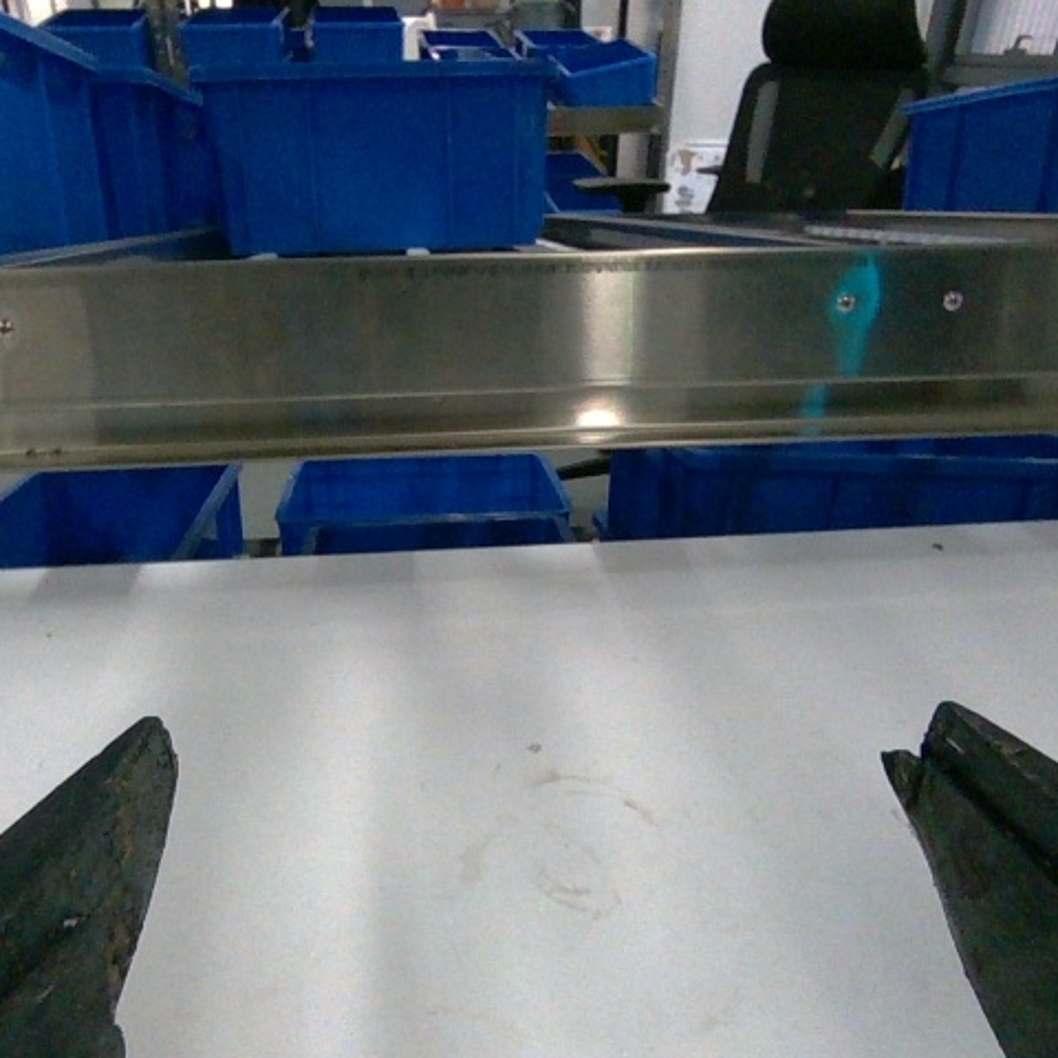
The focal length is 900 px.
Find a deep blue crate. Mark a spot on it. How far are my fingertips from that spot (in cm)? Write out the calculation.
Where the fingertips would meet: at (549, 755), depth ~ 10.0 cm
Deep blue crate: at (435, 148), depth ~ 85.1 cm
Ahead = object depth - fingertip depth = 85.1 - 10.0 = 75.1 cm
Right of the fingertips ~ -4.4 cm
Down from the fingertips ~ -41.1 cm
Straight-line distance = sqrt(ahead**2 + right**2 + down**2) = sqrt(75.1**2 + (-4.4)**2 + (-41.1)**2) = 85.7 cm
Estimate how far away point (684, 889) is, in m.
0.33
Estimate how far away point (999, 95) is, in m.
1.04
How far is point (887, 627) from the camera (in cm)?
47.2
